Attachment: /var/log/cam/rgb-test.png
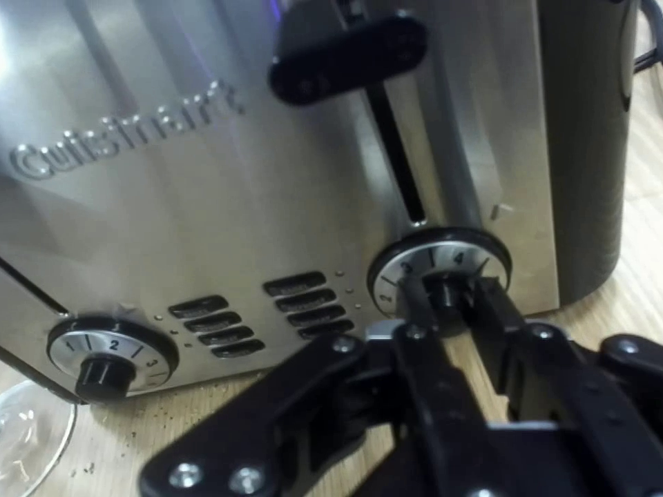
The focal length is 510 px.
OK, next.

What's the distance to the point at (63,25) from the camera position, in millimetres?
117
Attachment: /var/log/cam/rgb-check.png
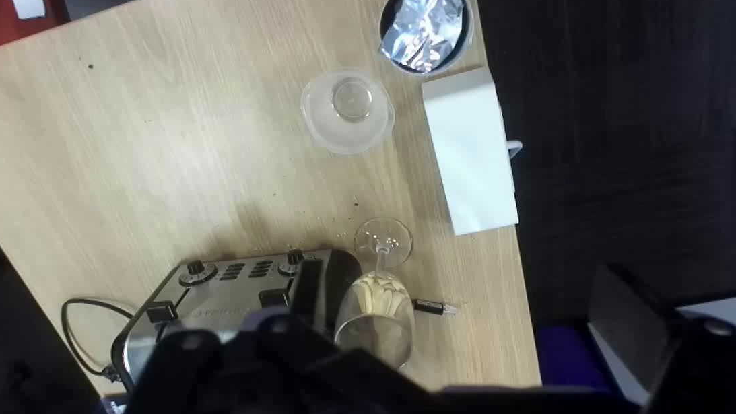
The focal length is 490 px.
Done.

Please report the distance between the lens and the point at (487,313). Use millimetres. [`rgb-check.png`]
730
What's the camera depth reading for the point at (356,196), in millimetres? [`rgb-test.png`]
151
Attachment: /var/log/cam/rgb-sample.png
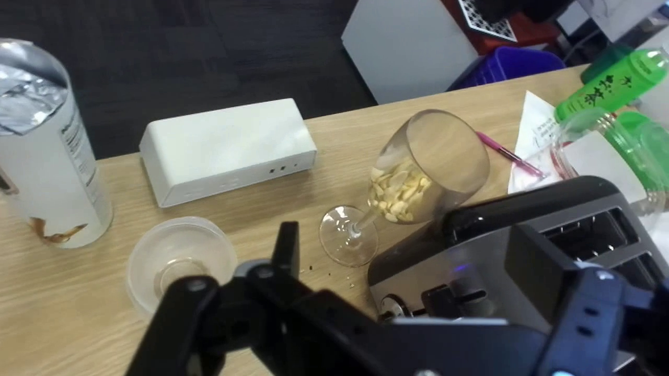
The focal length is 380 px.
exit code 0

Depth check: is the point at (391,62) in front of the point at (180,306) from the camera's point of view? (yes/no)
no
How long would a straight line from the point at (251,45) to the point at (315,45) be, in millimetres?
318
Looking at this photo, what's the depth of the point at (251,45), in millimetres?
1730
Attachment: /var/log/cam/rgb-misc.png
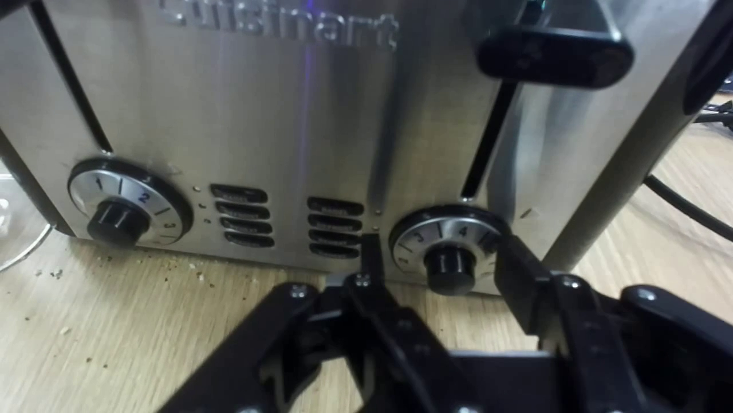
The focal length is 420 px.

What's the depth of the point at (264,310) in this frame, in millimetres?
109
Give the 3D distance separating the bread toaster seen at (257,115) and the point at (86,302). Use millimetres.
139
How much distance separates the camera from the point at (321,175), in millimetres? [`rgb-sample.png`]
503
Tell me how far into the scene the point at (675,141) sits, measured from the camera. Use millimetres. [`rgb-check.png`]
1492
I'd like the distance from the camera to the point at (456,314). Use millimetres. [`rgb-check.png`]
735
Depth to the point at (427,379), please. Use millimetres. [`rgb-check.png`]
797
